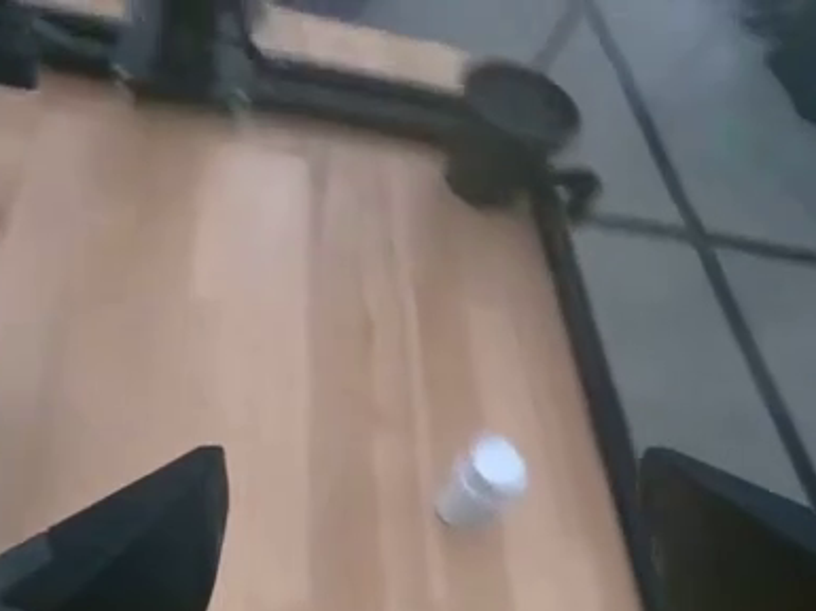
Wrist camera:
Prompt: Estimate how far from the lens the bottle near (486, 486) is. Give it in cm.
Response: 44.1 centimeters

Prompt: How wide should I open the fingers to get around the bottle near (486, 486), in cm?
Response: 4.3 centimeters

